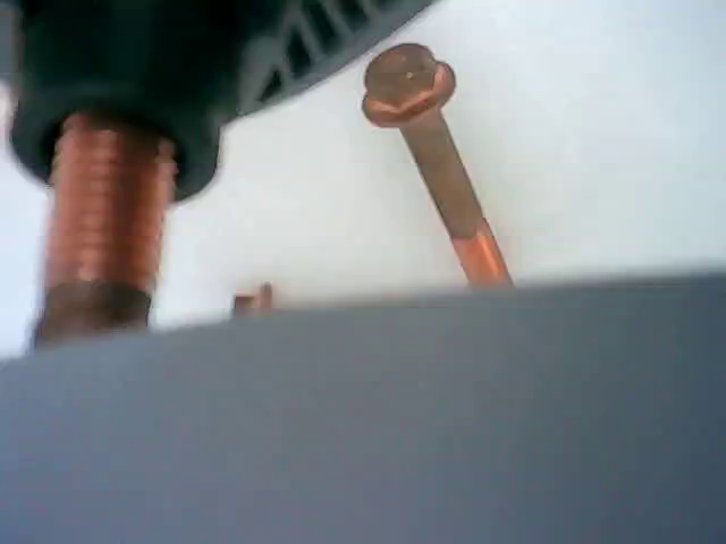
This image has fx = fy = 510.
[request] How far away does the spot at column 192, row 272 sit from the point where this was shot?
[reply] Maybe 30.8 cm.
